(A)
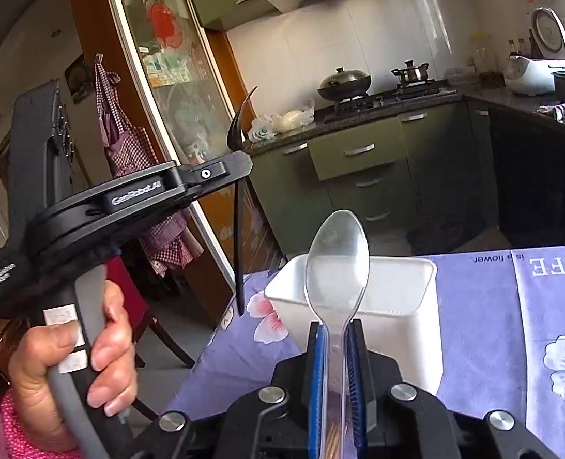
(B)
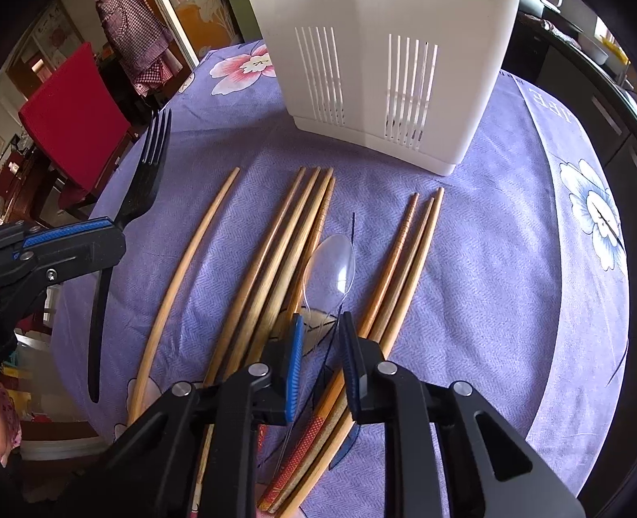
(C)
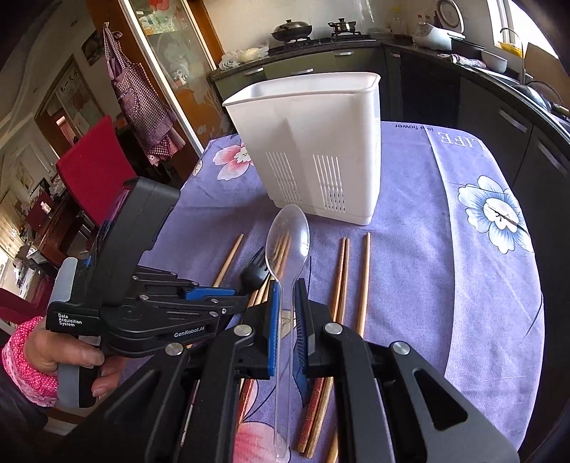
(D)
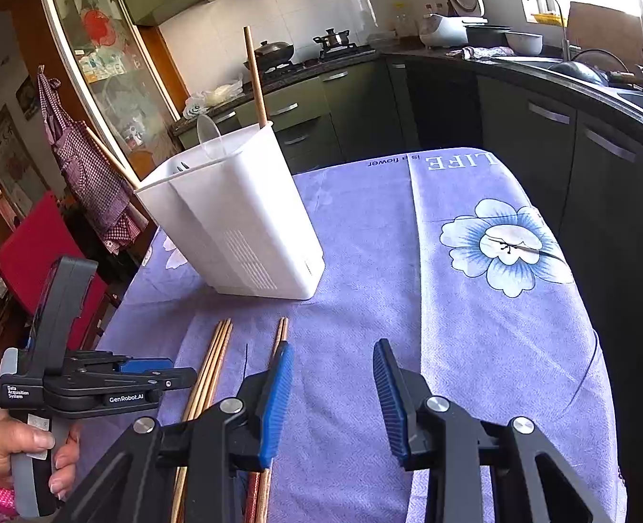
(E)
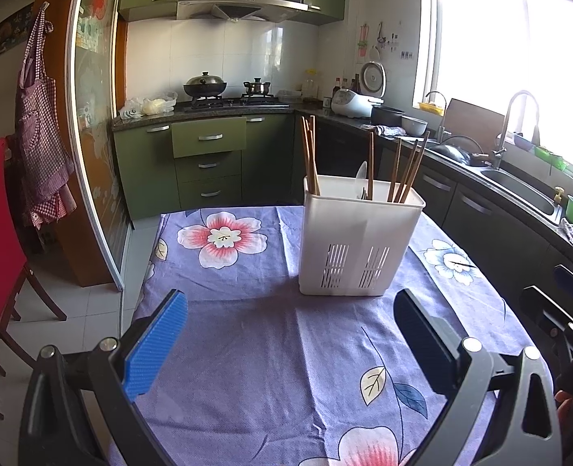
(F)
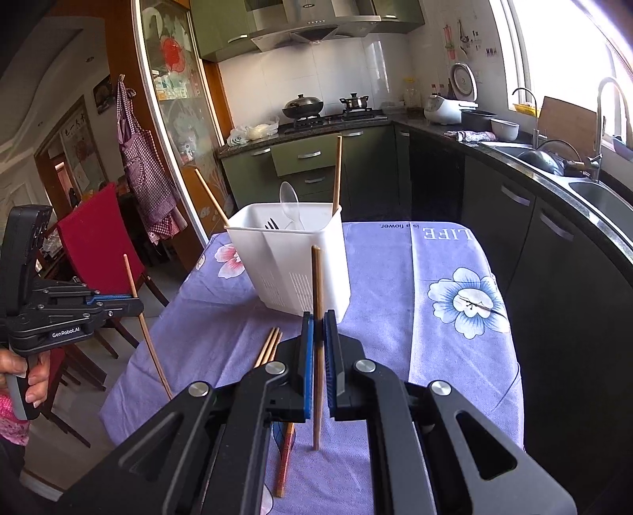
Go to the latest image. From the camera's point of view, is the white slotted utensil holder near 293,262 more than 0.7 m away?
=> Nope
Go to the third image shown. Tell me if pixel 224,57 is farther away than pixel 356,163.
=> Yep
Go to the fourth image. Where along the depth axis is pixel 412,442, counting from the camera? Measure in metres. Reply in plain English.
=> Its depth is about 0.06 m.
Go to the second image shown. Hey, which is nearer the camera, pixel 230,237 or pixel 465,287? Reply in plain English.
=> Pixel 465,287, I think.
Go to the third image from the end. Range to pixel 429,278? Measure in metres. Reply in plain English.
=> Approximately 0.25 m.
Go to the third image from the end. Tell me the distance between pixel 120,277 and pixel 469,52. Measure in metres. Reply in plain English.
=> It comes to 2.74 m.
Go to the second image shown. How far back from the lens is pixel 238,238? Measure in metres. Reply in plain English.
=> Somewhere near 0.16 m.
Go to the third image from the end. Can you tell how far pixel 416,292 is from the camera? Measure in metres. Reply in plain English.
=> The depth is 0.24 m.
